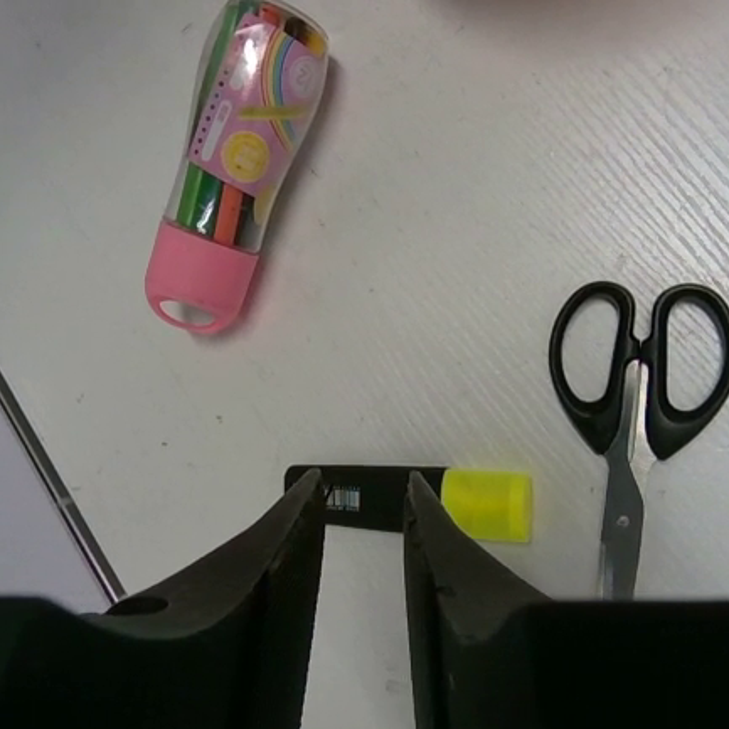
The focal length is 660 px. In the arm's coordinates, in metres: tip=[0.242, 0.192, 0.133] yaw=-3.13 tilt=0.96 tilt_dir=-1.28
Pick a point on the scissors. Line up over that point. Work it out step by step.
Scissors: at (632, 420)
Where the gripper would land: (488, 462)
Error right in the picture ~ 0.054 m
Error up in the picture ~ 0.017 m
Picture right, in the arm's axes = (cos(yaw), sin(yaw)) = (cos(-3.13), sin(-3.13)) = (-1.000, -0.012)
Picture up, in the arm's axes = (-sin(yaw), cos(yaw)) = (0.012, -1.000)
Move = error right * picture right + error up * picture up = 0.054 * (-1.000, -0.012) + 0.017 * (0.012, -1.000) = (-0.054, -0.018) m
Goal = tip + move = (0.242, 0.192) + (-0.054, -0.018) = (0.188, 0.174) m
Length of the move = sqrt((-0.054)**2 + (-0.018)**2) = 0.057 m
Lined up before moving (within 0.02 m)? 0.057 >= 0.02, so no
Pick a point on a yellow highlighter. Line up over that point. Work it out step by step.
Yellow highlighter: at (489, 504)
Where the gripper would land: (488, 462)
Error right in the picture ~ 0.003 m
Error up in the picture ~ -0.015 m
Picture right, in the arm's axes = (cos(yaw), sin(yaw)) = (cos(-3.13), sin(-3.13)) = (-1.000, -0.012)
Picture up, in the arm's axes = (-sin(yaw), cos(yaw)) = (0.012, -1.000)
Move = error right * picture right + error up * picture up = 0.003 * (-1.000, -0.012) + (-0.015) * (0.012, -1.000) = (-0.003, 0.015) m
Goal = tip + move = (0.242, 0.192) + (-0.003, 0.015) = (0.239, 0.207) m
Length of the move = sqrt((-0.003)**2 + 0.015**2) = 0.015 m
Lined up before moving (within 0.02 m)? 0.015 < 0.02, so yes
